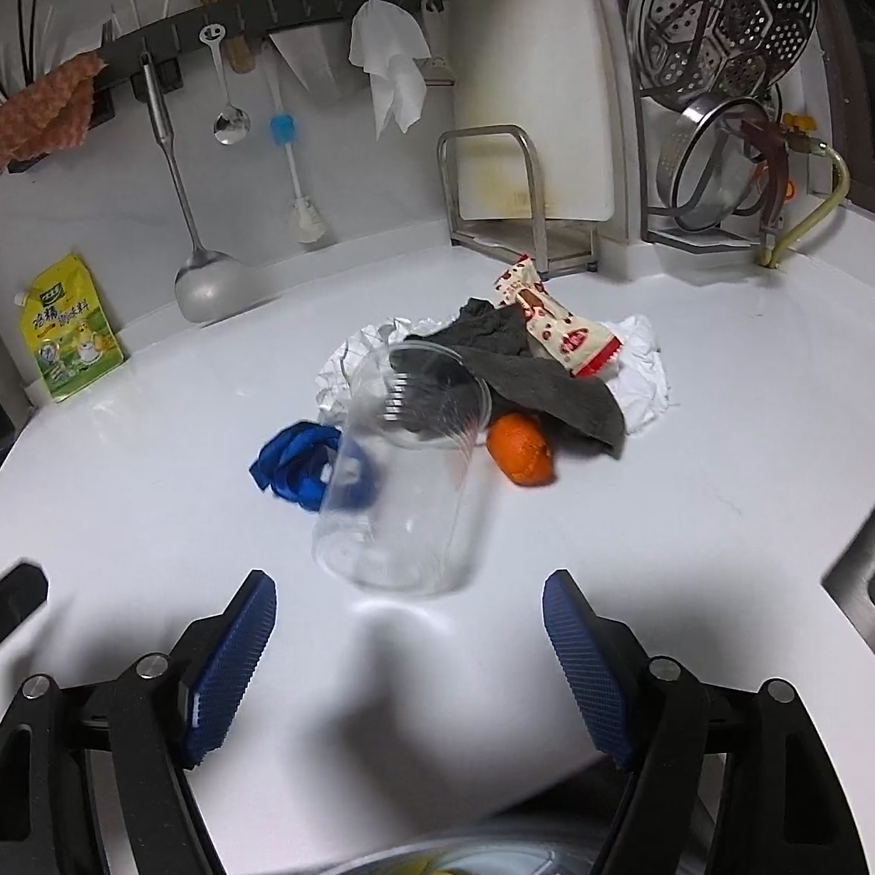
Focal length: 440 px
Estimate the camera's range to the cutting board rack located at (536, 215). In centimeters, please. 36.1 centimeters, roughly.
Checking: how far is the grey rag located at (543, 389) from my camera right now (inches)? I'd estimate 7.0 inches.
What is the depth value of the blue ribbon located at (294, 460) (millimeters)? About 214 millimeters.
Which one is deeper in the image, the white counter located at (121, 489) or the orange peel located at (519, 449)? Probably the white counter.
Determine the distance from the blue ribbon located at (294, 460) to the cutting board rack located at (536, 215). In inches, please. Around 13.4 inches, point to point.
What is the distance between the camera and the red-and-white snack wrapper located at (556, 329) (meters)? Somewhere near 0.231 meters.
